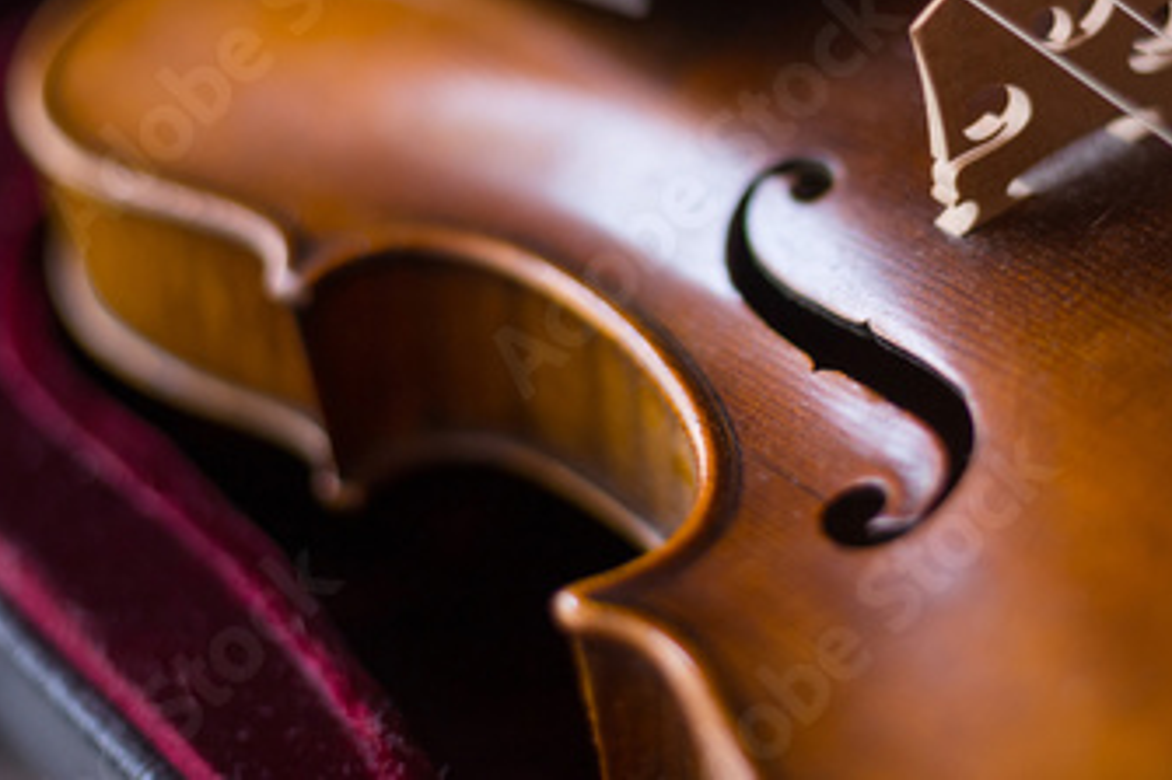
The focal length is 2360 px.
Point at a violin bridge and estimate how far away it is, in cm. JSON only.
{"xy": [1054, 50], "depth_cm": 25.3}
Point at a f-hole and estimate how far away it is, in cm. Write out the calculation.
Position in the image: (851, 362)
Endpoints: (753, 180), (928, 515)
Size in the image = √((928 - 753)² + (515 - 180)²) = 378 px
Real size ≈ 4.1 cm
Depth = focal length · real size / size in the image = 2360 · 4.1 / 378 = 25.6 cm
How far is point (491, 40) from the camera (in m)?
0.300
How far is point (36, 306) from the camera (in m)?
0.330
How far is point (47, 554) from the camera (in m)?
0.295
